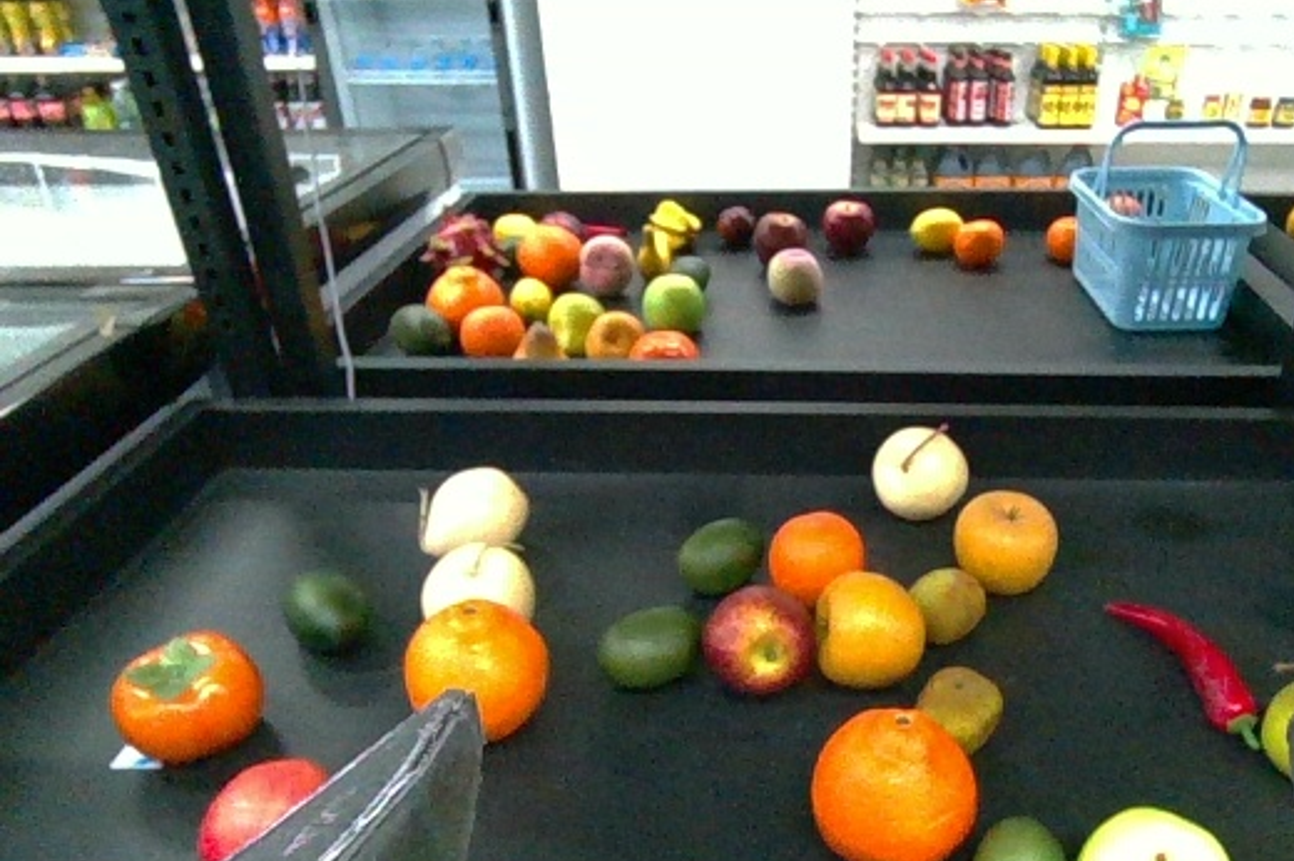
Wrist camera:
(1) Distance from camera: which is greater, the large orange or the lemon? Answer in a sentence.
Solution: Checking the large orange against the lemon, the farther from the camera turns out to be the lemon.
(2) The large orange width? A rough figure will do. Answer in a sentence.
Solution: The physical width of the large orange comes out to 10 cm.
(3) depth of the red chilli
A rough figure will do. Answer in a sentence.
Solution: The red chilli has a depth from the camera of 75 cm.
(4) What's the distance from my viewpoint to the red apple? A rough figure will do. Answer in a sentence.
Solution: The red apple is at a depth of 71 cm.
